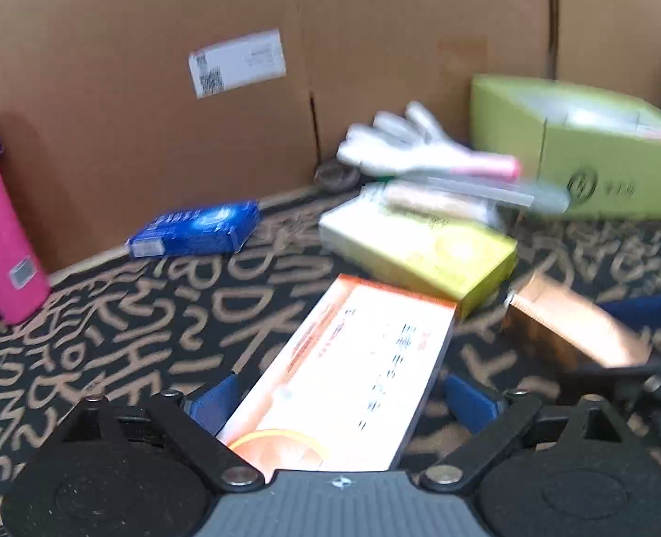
[request] Guess how far the white-and-orange medicine box seen at 345,375 is from the lens. No need to be exact. Tell me briefly.
[reply] About 0.13 m.
[request] Is the surface at 178,208 in excess of 0.2 m from the lens? Return a boolean.
[reply] true
[request] For this image, determine the depth of the surface at 170,484. No need to be exact. Tell me briefly.
[reply] 0.05 m from the camera.
[request] How far into the scene is the surface at 499,149, counting from the camera? No need to be exact. Tell me briefly.
[reply] The surface at 499,149 sits about 0.29 m away.
[request] Which lies at the greater depth: the surface at 205,310 or the surface at 145,474? Tell me briefly.
[reply] I'd go with the surface at 205,310.
[request] The surface at 401,247 and the surface at 383,319: which one is nearer to the camera? Tell me briefly.
[reply] The surface at 383,319 is closer to the camera.
[request] what is distance between the surface at 145,474 and the white-and-orange medicine box seen at 345,375
No need to be exact. Tell me briefly.
[reply] roughly 0.09 m
